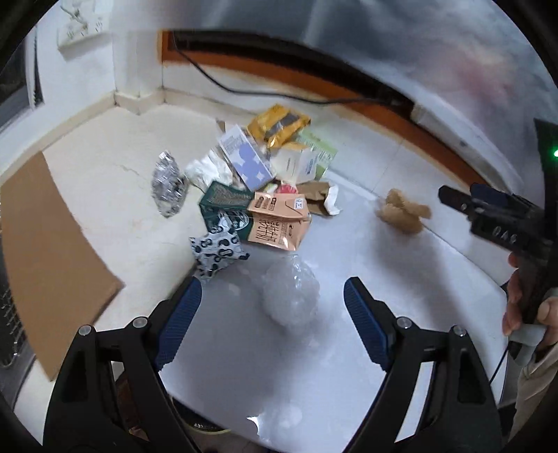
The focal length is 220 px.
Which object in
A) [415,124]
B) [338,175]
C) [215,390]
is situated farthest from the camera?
[338,175]

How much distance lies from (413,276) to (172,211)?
1.133 ft

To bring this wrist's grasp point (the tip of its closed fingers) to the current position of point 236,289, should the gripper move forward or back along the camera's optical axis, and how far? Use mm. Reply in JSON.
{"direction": "forward", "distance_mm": 78}

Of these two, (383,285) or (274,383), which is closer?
(274,383)

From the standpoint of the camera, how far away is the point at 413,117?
0.229m

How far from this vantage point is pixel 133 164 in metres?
0.292

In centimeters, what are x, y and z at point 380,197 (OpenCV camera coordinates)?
(19.0, -3.9, 34.6)

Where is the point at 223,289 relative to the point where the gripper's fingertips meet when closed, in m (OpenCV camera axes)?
(-0.051, 0.037, 0.076)

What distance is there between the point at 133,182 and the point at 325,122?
0.315m

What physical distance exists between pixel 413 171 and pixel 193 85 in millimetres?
469

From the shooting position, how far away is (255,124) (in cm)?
27.2

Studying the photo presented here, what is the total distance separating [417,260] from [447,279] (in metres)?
0.082

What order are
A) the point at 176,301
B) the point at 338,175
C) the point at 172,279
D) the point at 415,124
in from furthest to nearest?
the point at 338,175 → the point at 415,124 → the point at 172,279 → the point at 176,301

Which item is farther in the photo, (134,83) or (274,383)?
(134,83)

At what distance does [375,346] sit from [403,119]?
0.999ft

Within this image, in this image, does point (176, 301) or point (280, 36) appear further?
point (280, 36)

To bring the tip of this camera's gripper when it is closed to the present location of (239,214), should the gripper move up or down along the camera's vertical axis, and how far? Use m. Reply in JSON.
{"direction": "up", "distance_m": 0.039}

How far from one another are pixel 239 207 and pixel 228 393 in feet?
0.592

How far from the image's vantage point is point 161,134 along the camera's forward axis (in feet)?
1.170

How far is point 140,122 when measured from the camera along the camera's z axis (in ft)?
1.246

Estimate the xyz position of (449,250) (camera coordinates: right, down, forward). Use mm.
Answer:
(342, 61, 309)

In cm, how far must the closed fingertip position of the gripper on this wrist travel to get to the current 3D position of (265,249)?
11.6

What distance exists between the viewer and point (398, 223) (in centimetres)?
30.1

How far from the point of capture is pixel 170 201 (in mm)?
235

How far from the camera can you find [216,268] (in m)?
0.205

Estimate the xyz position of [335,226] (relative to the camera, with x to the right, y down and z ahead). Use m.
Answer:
(0.086, 0.011, 0.289)

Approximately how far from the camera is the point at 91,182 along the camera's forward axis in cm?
25.1
